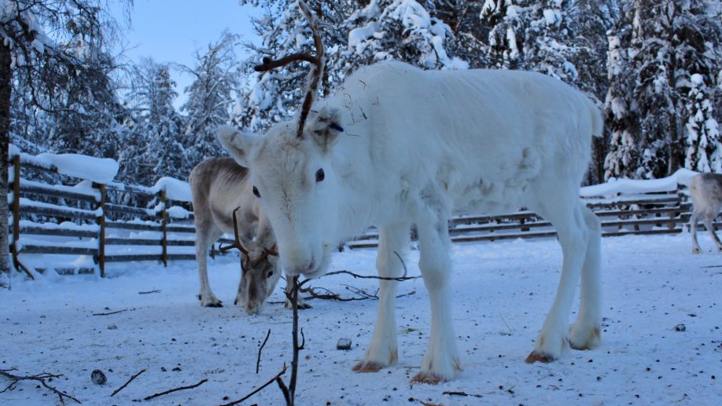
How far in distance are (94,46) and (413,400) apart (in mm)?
7825

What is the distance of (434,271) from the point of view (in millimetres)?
2998

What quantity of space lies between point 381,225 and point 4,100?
6.95m

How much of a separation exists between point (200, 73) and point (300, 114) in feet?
89.2

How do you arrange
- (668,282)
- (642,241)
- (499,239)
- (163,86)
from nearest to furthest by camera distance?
(668,282) < (642,241) < (499,239) < (163,86)

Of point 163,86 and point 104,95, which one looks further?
point 163,86

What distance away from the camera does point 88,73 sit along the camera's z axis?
816cm

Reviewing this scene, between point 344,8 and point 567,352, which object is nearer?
point 567,352

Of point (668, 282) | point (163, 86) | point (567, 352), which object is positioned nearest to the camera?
point (567, 352)

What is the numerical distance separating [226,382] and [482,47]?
1738cm

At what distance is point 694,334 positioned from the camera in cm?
362

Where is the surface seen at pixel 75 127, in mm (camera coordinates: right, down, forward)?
(-4491, -1188, 8598)

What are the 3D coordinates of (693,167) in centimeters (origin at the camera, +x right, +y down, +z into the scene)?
(1290, -137, 2159)

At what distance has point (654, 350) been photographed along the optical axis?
323 centimetres

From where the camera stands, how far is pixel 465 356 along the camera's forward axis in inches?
132

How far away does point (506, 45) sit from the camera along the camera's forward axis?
19.6 m

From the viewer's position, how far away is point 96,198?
36.3 ft

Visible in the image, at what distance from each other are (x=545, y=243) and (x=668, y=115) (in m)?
11.2

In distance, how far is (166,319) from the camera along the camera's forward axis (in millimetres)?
5535

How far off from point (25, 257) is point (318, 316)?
644 cm

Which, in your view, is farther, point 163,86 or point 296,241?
point 163,86

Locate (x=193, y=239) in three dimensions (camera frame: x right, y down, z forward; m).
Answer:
(-4.79, 1.03, 15.58)

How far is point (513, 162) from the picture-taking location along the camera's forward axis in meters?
3.57
